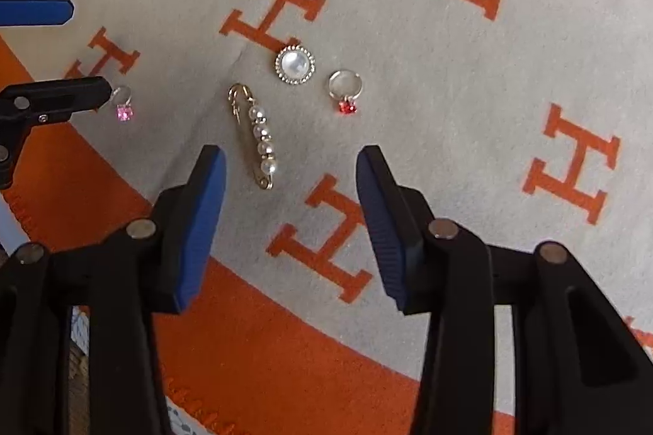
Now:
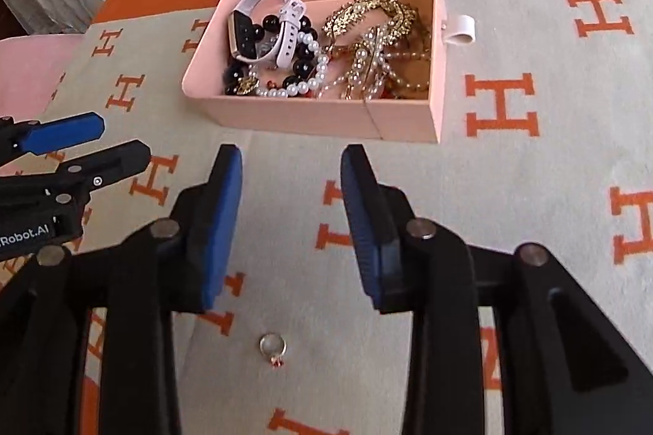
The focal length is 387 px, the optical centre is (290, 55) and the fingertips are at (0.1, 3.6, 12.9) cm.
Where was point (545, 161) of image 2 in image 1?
out of view
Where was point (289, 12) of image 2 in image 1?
out of view
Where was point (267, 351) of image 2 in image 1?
[336, 91]
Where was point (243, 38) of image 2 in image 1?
out of view
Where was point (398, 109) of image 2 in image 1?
out of view
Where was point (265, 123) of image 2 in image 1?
out of view
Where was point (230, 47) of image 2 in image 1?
out of view
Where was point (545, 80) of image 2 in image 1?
out of view
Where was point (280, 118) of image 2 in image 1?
out of view
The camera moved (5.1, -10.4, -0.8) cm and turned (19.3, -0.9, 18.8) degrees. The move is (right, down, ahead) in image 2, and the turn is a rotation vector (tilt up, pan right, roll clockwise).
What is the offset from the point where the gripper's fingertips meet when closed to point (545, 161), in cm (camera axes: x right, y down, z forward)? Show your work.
Same point in image 1: out of view, so can't triangulate
Estimated depth ≈ 17.8 cm
Right of the camera ≈ 14.4 cm
Down from the camera ≈ 6.0 cm
Offset = (right, down, depth) − fingertips = (14.4, 6.0, 17.8) − (0.1, 3.6, 12.9) = (14.3, 2.4, 4.9) cm
Between the fingers? no
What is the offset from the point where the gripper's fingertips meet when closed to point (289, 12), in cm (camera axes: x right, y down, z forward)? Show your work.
Same point in image 1: out of view, so can't triangulate
Estimated depth ≈ 28.1 cm
Right of the camera = (x − centre x) × depth ÷ focal length = (289 − 290) × 28.1 ÷ 387 = -0.1 cm
Down from the camera = (y − centre y) × depth ÷ focal length = (12 − 55) × 28.1 ÷ 387 = -3.1 cm
Offset = (right, down, depth) − fingertips = (-0.1, -3.1, 28.1) − (0.1, 3.6, 12.9) = (-0.2, -6.7, 15.2) cm
Between the fingers? no
